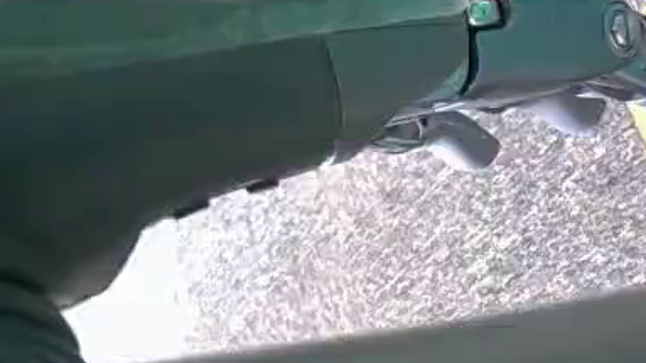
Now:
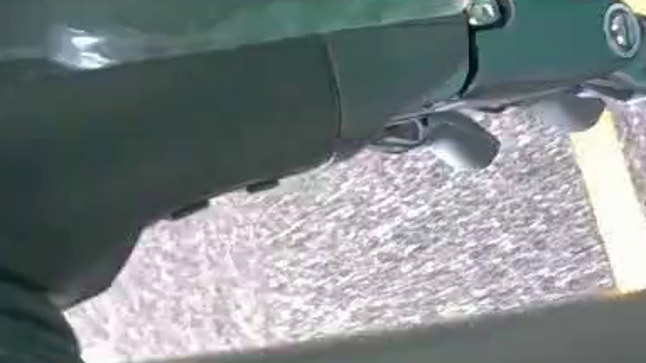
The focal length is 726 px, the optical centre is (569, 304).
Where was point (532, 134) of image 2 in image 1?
[605, 143]
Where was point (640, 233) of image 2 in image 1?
out of view
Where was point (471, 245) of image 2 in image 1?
[563, 264]
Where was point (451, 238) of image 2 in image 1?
[543, 261]
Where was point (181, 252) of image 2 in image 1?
[302, 317]
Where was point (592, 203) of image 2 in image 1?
out of view
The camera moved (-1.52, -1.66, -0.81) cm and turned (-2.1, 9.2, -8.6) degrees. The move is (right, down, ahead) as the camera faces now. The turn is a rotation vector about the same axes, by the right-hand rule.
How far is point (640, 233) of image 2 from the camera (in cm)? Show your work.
In image 1: out of view, so can't triangulate
Depth ≈ 63.5 cm
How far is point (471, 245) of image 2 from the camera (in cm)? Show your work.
In image 1: (563, 264)
Lens distortion: small
With the camera's turn undone = (563, 264) rotated by (2.1, -9.2, 8.6) degrees = (454, 227)
Disparity in y = 227 - 245 = -18 px
Pixels from centre = 227 - 304 = -77 px
Depth = (focal length · move down - pixels from centre · move ahead) / disparity = (726 · (-1.66) - (-77) · (-0.81)) / (-18) = (-1205.16 - 62.37) / (-18) = -1267.53 / (-18) = 70.4 cm
